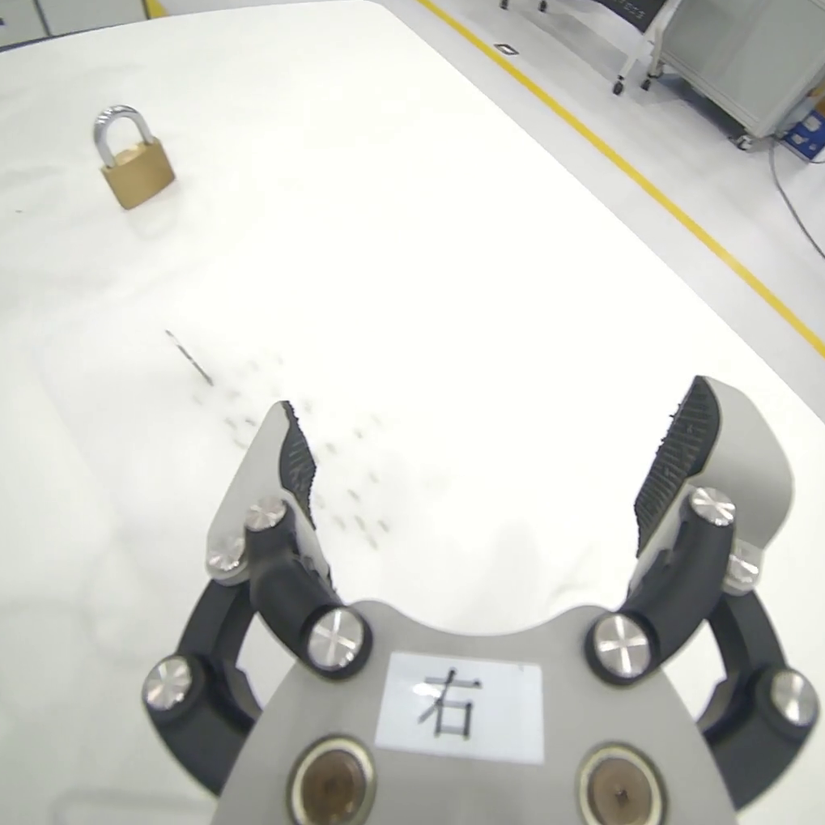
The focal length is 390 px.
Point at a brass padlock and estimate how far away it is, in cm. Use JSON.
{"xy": [135, 163], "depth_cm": 24.5}
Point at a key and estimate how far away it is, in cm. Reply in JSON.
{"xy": [190, 356], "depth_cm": 22.4}
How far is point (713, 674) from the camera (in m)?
0.215
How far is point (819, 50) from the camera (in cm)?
197.1
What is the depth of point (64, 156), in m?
0.265
